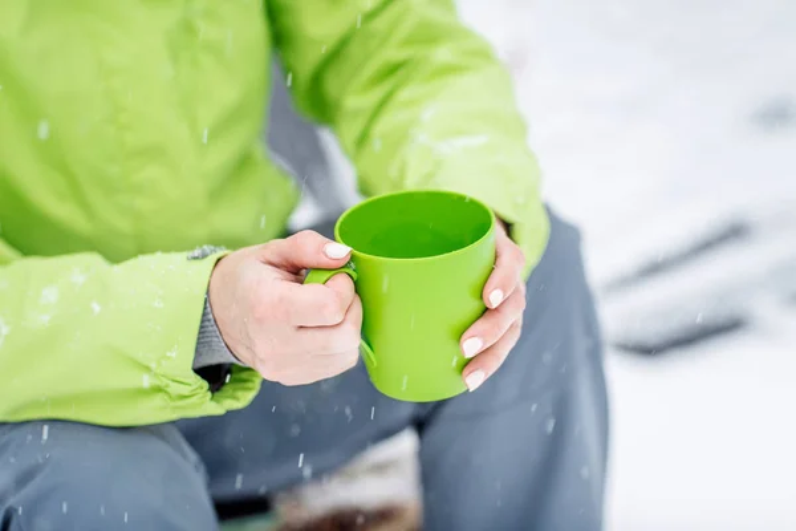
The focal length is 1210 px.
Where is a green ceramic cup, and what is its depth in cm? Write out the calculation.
Location: (417, 287)
Opposite edges: (414, 401), (419, 191)
Span in the image = sqrt((419 - 414)^2 + (401 - 191)^2) = 210 px
Physical span: about 11.2 cm
Depth = focal length * physical span / span in the image = 1210 * 11.2 / 210 = 64.5 cm
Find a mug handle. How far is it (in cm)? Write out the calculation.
Location: (324, 279)
Opposite edges: (327, 270), (376, 364)
Span in the image = sqrt((376 - 327)^2 + (364 - 270)^2) = 106 px
Physical span: about 5.4 cm
Depth = focal length * physical span / span in the image = 1210 * 5.4 / 106 = 61.6 cm
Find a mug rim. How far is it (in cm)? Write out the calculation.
Location: (410, 193)
Opposite edges: (334, 227), (494, 221)
Span in the image = sqrt((494 - 334)^2 + (227 - 221)^2) = 160 px
Physical span: about 8.4 cm
Depth = focal length * physical span / span in the image = 1210 * 8.4 / 160 = 63.5 cm
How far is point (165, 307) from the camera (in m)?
0.66
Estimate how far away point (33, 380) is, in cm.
65.3
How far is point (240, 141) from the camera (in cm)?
82.8
